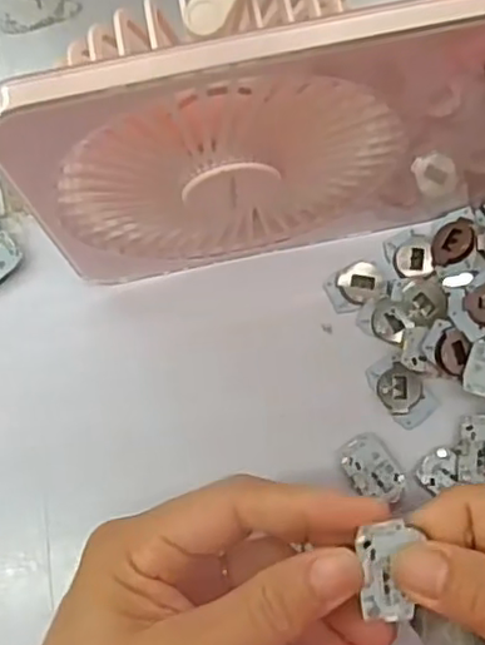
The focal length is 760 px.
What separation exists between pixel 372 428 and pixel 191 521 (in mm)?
111

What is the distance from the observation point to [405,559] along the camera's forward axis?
8.74 inches

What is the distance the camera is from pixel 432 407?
309 millimetres

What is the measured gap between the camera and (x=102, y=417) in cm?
32.0

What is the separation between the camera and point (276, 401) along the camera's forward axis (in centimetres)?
31.8

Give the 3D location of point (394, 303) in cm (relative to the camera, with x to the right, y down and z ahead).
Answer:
(6.4, -0.6, 31.8)

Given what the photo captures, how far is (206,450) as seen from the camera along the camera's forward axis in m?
0.316

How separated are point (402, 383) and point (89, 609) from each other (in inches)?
6.18

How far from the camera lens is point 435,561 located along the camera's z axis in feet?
0.717

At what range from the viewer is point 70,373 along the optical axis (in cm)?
32.4

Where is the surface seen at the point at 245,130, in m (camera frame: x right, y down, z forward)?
(0.001, -0.062, 0.260)

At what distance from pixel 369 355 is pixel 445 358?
0.105ft

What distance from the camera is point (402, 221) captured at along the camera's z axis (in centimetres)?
33.7

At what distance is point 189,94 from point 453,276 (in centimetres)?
13.6

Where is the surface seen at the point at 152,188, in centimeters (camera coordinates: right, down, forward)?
(-3.1, -4.5, 27.1)

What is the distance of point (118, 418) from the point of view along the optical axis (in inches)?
12.56
